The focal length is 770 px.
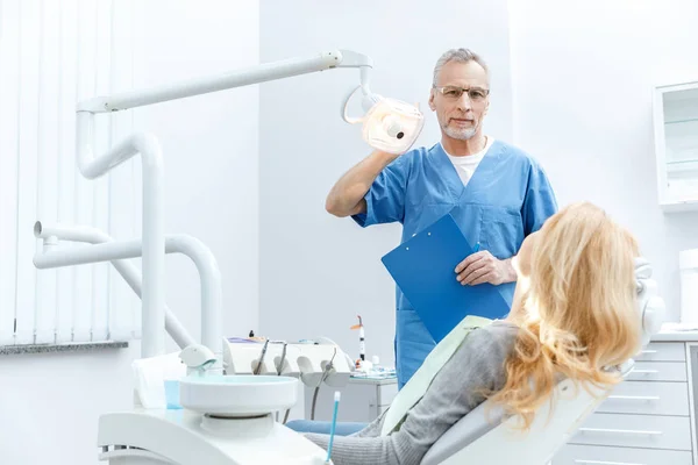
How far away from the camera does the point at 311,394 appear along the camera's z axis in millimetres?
3246

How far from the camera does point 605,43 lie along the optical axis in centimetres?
356

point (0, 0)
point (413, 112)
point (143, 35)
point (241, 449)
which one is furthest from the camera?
point (143, 35)

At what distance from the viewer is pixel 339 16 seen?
391cm

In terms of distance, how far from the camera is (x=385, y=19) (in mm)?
3783

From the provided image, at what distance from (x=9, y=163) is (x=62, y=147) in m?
0.24

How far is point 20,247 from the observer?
2797 millimetres

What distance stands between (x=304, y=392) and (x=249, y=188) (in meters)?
1.10

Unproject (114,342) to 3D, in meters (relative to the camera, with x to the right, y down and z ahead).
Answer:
(-0.95, 0.44, 3.13)

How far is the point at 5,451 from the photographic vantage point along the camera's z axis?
274 cm

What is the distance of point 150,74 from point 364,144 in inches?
41.7

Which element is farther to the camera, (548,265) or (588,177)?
(588,177)

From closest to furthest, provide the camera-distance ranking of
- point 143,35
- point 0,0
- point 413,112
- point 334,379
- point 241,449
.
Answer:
1. point 241,449
2. point 413,112
3. point 334,379
4. point 0,0
5. point 143,35

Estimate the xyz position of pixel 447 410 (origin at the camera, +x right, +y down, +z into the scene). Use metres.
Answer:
(0.15, 0.28, 1.21)

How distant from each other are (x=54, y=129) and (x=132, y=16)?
28.0 inches

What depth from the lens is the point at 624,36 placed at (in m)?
3.52

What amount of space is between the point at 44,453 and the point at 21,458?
0.10 m

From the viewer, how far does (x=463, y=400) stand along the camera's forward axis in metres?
1.21

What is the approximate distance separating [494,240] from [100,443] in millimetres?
1107

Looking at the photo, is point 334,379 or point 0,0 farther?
point 0,0

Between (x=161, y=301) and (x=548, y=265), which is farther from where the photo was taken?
(x=161, y=301)

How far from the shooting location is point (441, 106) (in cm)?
200

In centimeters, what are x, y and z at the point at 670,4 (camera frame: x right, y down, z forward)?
(143, -102, 344)
